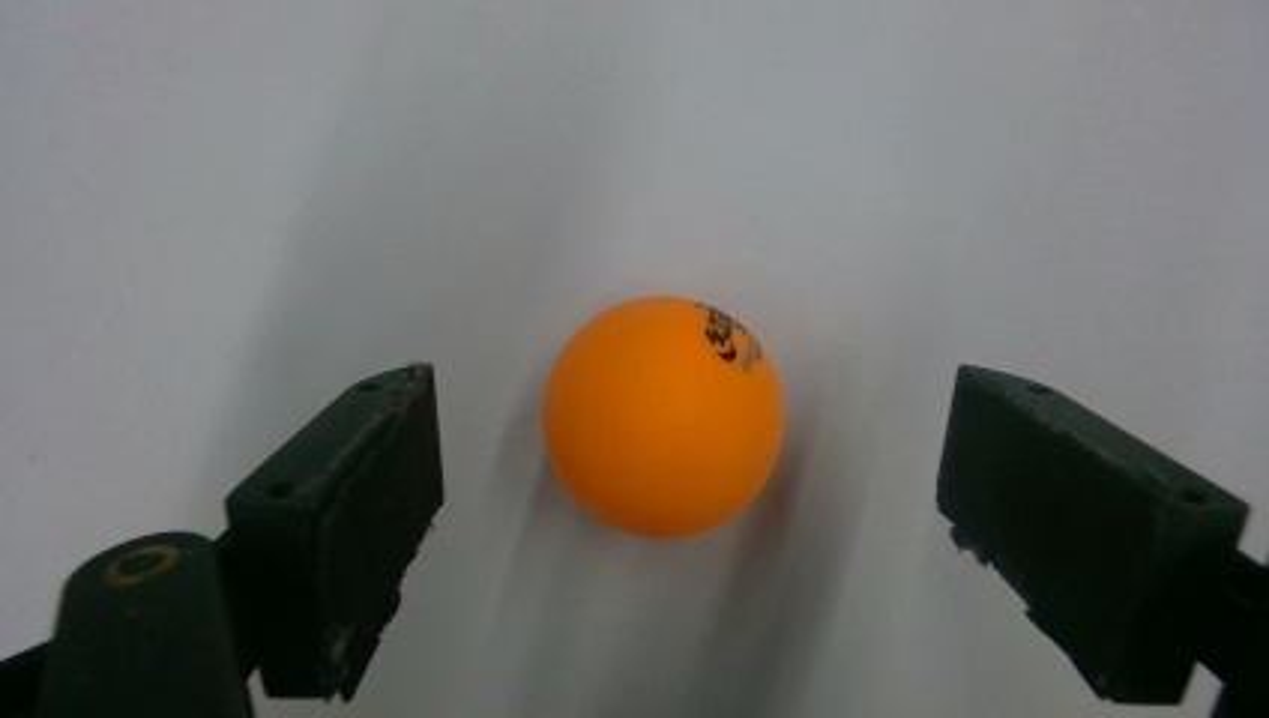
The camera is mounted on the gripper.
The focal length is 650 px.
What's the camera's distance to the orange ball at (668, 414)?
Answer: It's 100 millimeters away.
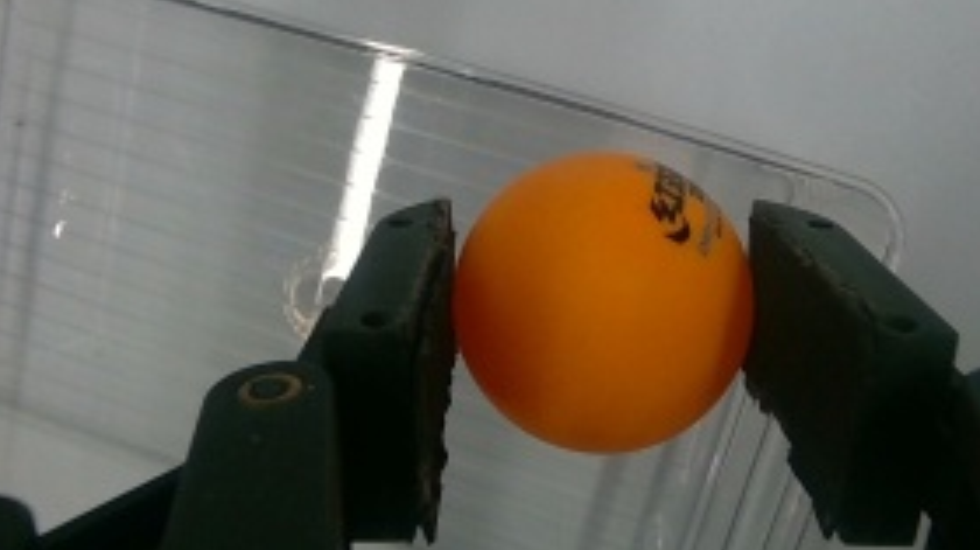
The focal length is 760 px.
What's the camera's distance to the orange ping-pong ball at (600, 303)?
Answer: It's 80 millimeters away.
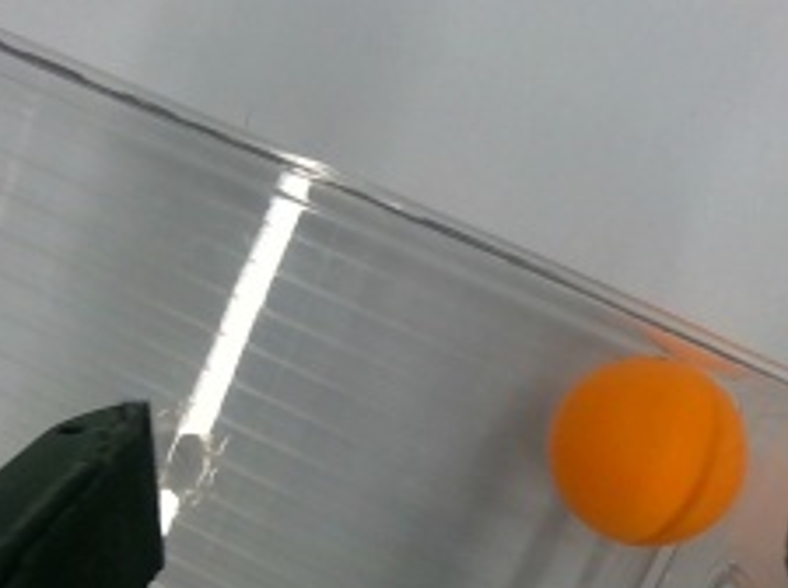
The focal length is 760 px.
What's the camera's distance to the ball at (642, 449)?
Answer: It's 152 millimeters away.
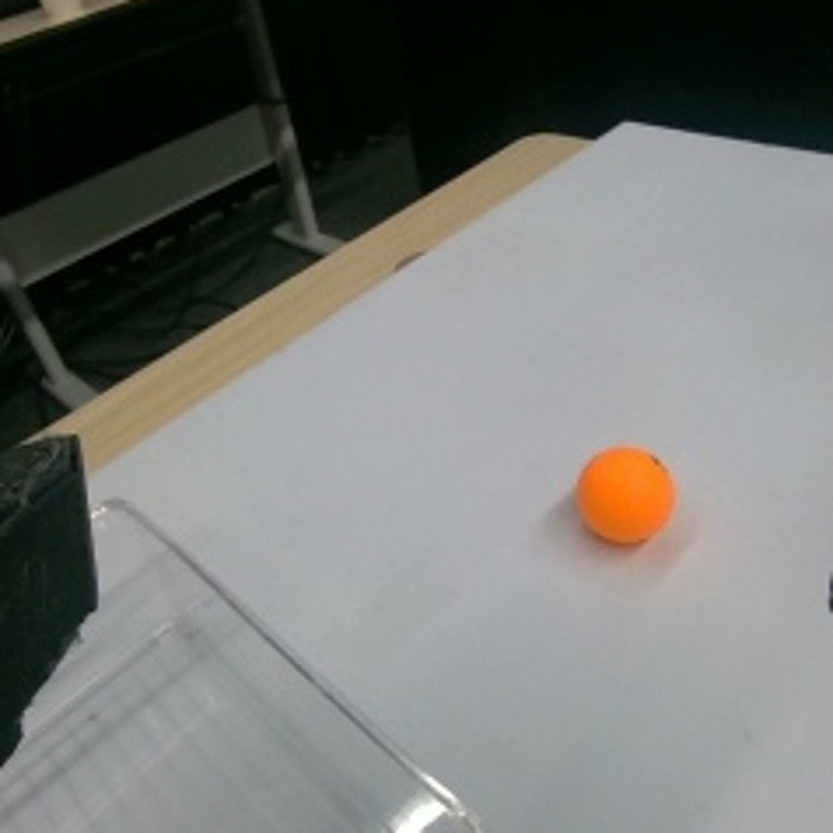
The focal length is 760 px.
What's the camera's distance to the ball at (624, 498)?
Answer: It's 310 millimeters away.
